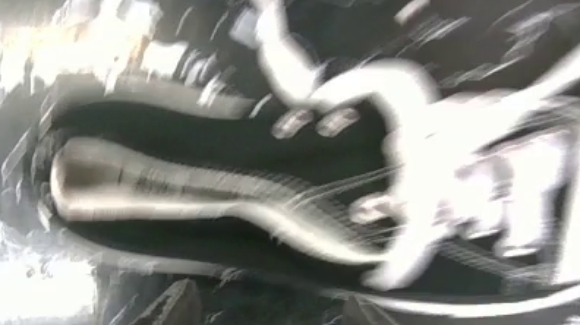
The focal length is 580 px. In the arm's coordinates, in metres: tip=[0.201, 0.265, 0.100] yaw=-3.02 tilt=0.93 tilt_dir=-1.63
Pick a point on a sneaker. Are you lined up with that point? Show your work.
Sneaker: pixel (274, 191)
Where the gripper would land if it went straight down: (218, 288)
Offset right in the image ≈ 0.010 m
Offset up in the image ≈ 0.033 m
Image right, in the arm's axes = (cos(yaw), sin(yaw)) = (cos(-3.02), sin(-3.02)) = (-0.993, -0.121)
Image up, in the arm's axes = (-sin(yaw), cos(yaw)) = (0.121, -0.993)
Move = offset right × image right + offset up × image up = 0.010 × (-0.993, -0.121) + 0.033 × (0.121, -0.993) = (-0.006, -0.034) m
Goal = tip + move = (0.201, 0.265) + (-0.006, -0.034) = (0.195, 0.231) m
Length of the move = √((-0.006)² + (-0.034)²) = 0.035 m
Lined up (within 0.02 m)? 0.035 ≥ 0.02, so no
